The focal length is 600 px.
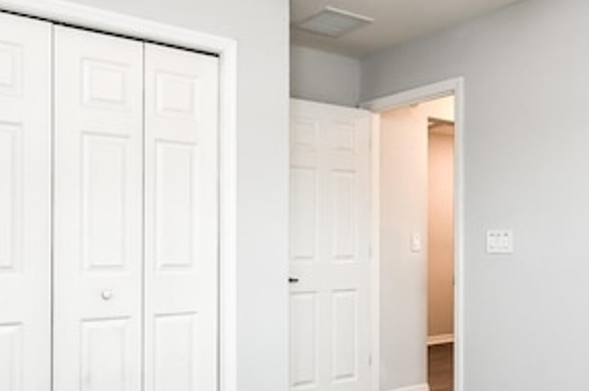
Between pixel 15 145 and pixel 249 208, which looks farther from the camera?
pixel 249 208

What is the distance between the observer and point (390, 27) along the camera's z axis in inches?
148

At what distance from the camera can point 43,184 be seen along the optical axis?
248cm

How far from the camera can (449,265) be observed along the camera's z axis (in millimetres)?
6817

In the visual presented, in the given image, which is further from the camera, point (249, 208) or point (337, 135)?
point (337, 135)

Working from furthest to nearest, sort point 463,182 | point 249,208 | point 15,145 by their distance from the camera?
point 463,182 > point 249,208 > point 15,145

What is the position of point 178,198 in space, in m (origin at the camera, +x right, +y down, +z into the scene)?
(-0.54, 0.02, 2.82)

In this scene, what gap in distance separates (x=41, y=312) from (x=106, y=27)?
1.23m

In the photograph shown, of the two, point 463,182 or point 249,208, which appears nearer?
point 249,208

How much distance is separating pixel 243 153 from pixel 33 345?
4.13ft

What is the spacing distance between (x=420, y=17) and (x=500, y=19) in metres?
0.44

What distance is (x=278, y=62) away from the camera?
3.10 meters

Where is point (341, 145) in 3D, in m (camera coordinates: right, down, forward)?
(0.32, -0.32, 4.09)

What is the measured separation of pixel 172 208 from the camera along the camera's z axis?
9.18 feet

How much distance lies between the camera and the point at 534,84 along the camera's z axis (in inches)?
127

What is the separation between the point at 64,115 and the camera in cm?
255

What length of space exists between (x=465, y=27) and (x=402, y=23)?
373 millimetres

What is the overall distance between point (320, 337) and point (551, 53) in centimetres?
214

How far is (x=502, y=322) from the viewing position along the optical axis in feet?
10.7

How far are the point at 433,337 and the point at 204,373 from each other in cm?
434

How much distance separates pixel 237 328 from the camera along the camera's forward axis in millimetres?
2852

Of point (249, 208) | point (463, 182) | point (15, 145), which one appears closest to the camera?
point (15, 145)

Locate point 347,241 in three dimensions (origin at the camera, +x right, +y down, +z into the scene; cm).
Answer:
(36, 32, 404)
